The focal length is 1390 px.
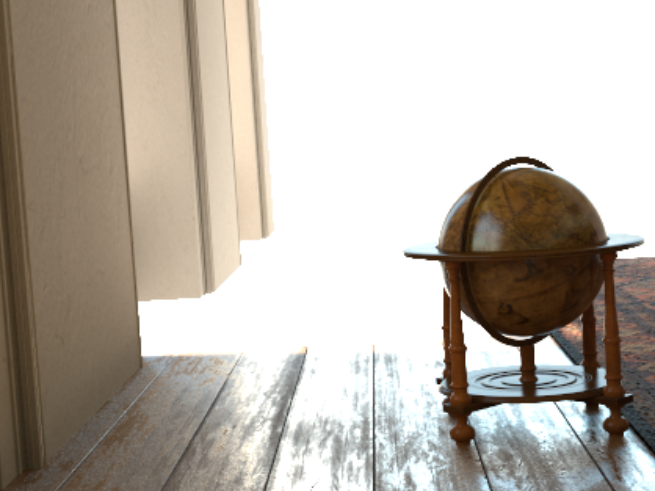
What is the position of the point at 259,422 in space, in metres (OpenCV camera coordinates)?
(-0.39, 1.02, 7.98)

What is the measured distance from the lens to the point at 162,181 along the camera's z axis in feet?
47.6

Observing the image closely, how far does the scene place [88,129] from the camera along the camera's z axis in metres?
8.91

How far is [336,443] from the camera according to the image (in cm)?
733

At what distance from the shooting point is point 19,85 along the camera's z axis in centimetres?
722

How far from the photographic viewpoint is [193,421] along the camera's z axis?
26.7 ft

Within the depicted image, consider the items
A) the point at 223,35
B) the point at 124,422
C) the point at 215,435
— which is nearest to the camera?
the point at 215,435

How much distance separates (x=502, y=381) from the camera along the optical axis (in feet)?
24.6

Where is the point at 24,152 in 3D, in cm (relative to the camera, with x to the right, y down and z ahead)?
(-158, -48, 723)

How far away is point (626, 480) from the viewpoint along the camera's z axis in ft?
20.4

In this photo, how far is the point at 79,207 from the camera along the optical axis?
8.48 metres

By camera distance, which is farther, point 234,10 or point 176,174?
point 234,10

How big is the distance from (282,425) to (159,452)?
82cm

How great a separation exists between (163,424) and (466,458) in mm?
2081

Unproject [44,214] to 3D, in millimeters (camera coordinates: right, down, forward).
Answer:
(-1549, -171, 7592)

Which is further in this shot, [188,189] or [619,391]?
[188,189]

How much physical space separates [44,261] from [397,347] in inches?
144

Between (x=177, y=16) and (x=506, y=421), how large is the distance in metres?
7.95

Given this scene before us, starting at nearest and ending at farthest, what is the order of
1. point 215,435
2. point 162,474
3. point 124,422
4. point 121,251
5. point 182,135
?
point 162,474, point 215,435, point 124,422, point 121,251, point 182,135

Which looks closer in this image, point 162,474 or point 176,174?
point 162,474

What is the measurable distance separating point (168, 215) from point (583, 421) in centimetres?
778

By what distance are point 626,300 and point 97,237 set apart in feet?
17.0

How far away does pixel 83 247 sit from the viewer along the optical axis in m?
8.55
